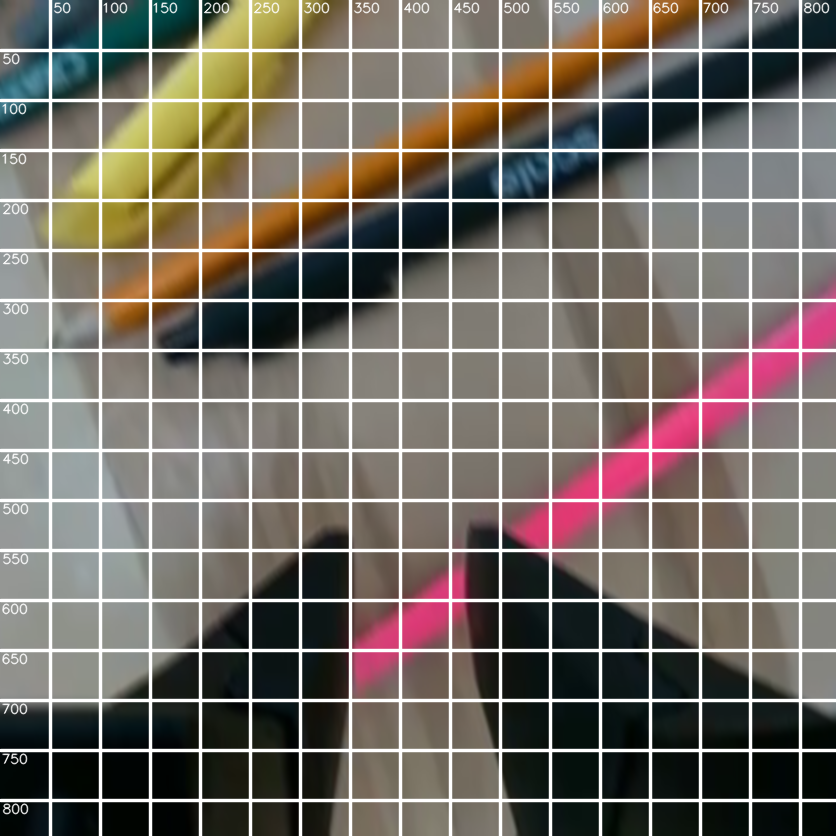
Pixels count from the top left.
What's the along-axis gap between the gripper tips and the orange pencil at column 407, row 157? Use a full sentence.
The forward offset of the orange pencil at column 407, row 157 from the gripper's fingertips along the gripper's axis is 1.8 in.
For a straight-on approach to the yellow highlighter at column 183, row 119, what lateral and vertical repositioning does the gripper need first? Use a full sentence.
Lining up the fingers on the yellow highlighter at column 183, row 119 means moving them 1.5 in to the left and 2.4 in up.
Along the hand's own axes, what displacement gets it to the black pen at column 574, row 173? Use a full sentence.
The three-part move needed to put the fingertips on the black pen at column 574, row 173 is 1.1 in to the right, 2.1 in up and 1.5 in forward.
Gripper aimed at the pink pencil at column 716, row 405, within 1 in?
No
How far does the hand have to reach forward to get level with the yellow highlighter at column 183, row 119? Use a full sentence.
Ignoring sideways offset, the yellow highlighter at column 183, row 119 is ahead of the fingertips along the gripper's pointing direction by 2.0 in.
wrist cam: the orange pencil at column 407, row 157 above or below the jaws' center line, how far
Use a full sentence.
In the eye-in-hand camera, the up/down gap between the gripper's aim and the orange pencil at column 407, row 157 is 2.2 in up.
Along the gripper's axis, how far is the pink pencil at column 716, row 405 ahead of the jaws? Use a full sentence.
In the gripper's forward direction, the gap from the tips to the pink pencil at column 716, row 405 measures 1.0 in.
